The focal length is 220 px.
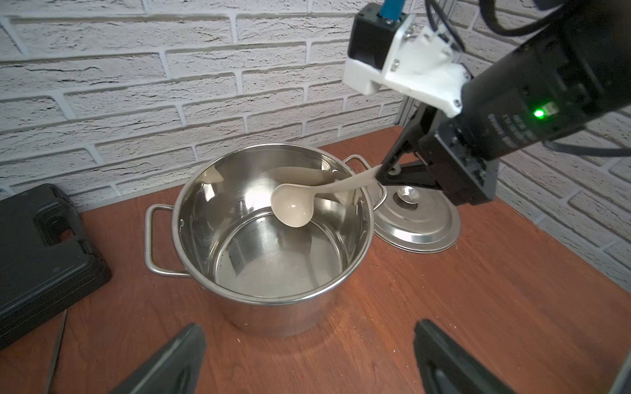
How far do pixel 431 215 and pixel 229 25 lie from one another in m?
0.56

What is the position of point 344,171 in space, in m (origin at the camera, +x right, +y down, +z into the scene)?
(0.055, -0.046, 0.359)

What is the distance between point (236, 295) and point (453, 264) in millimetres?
434

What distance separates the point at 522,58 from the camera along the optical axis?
137 mm

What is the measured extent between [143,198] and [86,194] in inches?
4.36

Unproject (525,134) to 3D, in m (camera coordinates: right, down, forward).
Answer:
(0.147, -0.043, 0.151)

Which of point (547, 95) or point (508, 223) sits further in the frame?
point (508, 223)

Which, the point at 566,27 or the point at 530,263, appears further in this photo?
the point at 530,263

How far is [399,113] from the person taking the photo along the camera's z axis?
0.80m

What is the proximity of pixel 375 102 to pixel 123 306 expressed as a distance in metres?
0.78

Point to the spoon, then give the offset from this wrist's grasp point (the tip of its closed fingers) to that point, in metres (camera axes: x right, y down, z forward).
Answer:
[292,208], offset (-0.036, -0.040, 0.329)

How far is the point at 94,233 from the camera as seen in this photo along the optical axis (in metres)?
0.43

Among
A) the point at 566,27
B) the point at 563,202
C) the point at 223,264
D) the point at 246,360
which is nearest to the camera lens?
the point at 566,27

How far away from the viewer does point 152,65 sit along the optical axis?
1.318ft

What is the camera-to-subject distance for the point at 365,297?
394mm

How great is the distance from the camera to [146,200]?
49.0cm

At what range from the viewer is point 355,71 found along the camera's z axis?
7.25 inches

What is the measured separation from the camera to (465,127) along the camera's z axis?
168mm
